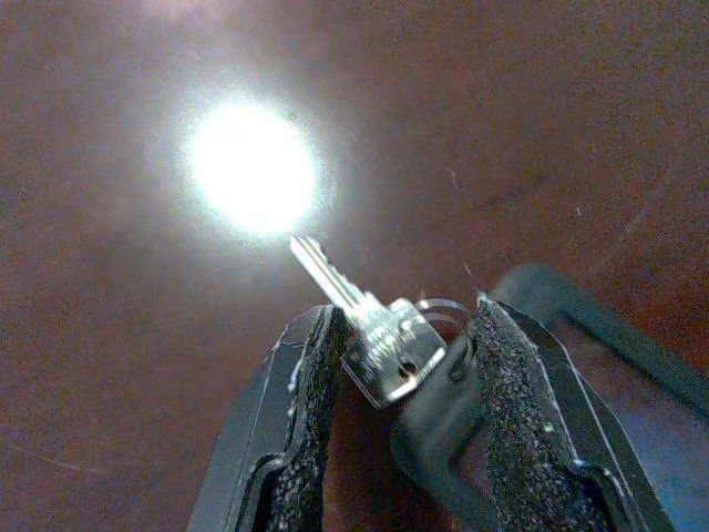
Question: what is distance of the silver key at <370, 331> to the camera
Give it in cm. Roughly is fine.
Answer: ~12 cm

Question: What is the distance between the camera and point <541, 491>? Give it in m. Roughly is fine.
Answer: ~0.07 m

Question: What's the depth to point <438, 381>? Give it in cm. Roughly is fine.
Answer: ~11 cm

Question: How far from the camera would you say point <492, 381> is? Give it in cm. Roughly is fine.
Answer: ~9 cm

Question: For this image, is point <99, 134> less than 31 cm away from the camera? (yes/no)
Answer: yes

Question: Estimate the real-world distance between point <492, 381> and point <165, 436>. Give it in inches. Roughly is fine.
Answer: ~4 in

